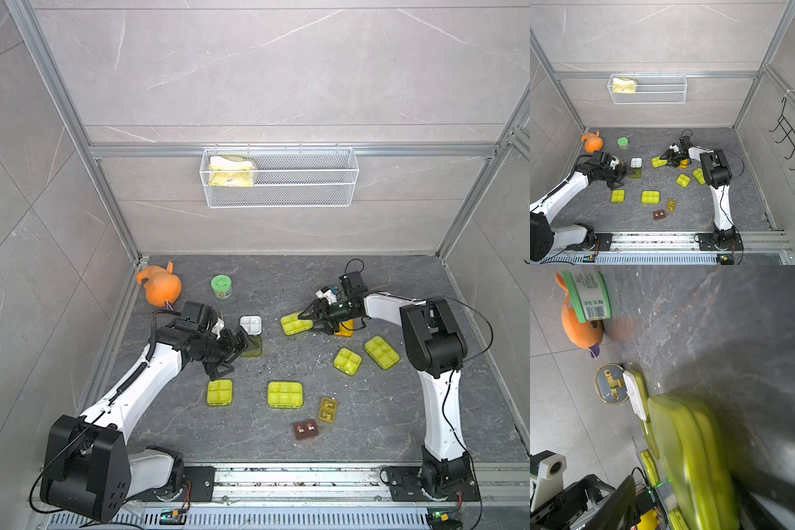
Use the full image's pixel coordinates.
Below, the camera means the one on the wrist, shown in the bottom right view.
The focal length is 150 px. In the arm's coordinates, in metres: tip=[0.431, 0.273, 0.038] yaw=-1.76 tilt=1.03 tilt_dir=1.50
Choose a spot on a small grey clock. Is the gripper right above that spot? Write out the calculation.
Small grey clock: pixel (609, 384)
Going straight down, the gripper lands at: (716, 461)
Gap right in the image ≈ -0.260 m
Gap up in the image ≈ -0.048 m, ignoring height (the point only appears above the landing spot because of the viewpoint)
Image right, in the arm's axes = (cos(yaw), sin(yaw)) = (cos(-1.76), sin(-1.76)) = (-0.188, -0.982)
Image up, in the arm's axes = (-sin(yaw), cos(yaw)) = (0.982, -0.188)
Move = gap right * image right + gap up * image up = -0.260 * (-0.188, -0.982) + (-0.048) * (0.982, -0.188) = (0.002, 0.264) m
Goal = tip + move = (0.431, 0.273) + (0.002, 0.264) = (0.433, 0.537) m
Distance to move = sqrt(0.002^2 + 0.264^2) = 0.264 m
Lined up (within 0.02 m)? 0.264 >= 0.02, so no
